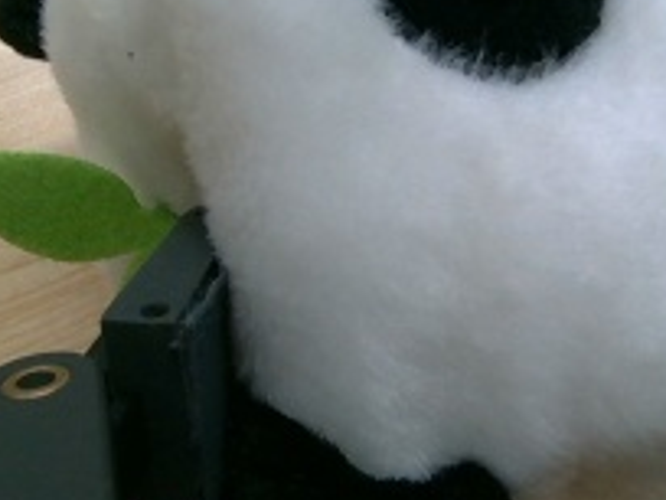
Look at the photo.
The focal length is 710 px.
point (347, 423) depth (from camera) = 80 mm
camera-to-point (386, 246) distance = 73 mm
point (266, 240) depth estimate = 78 mm
